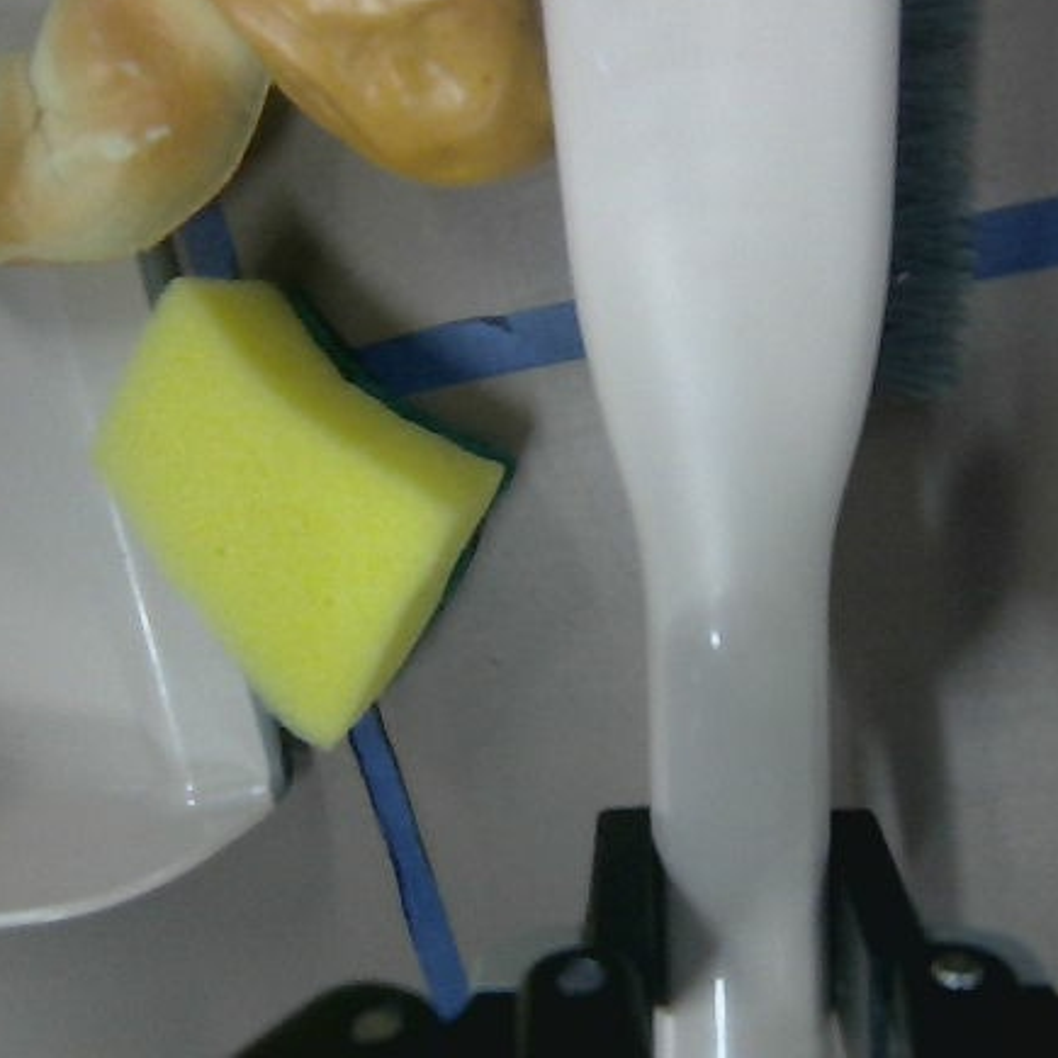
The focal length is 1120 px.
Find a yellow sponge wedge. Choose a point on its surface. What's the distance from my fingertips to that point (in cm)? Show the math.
Where the fingertips would meet: pixel (742, 889), depth ~ 16.0 cm
Yellow sponge wedge: pixel (307, 516), depth ~ 18.0 cm
Ahead = object depth - fingertip depth = 18.0 - 16.0 = 2.0 cm
Right of the fingertips ~ -6.8 cm
Down from the fingertips ~ -5.2 cm
Straight-line distance = sqrt(ahead**2 + right**2 + down**2) = sqrt(2.0**2 + (-6.8)**2 + (-5.2)**2) = 8.8 cm
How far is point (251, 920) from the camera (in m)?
0.241
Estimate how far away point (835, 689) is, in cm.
19.2
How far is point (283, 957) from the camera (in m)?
0.242
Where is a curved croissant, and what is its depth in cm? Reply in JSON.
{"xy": [71, 147], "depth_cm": 16.0}
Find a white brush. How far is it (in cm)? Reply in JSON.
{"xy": [718, 23], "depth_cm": 12.5}
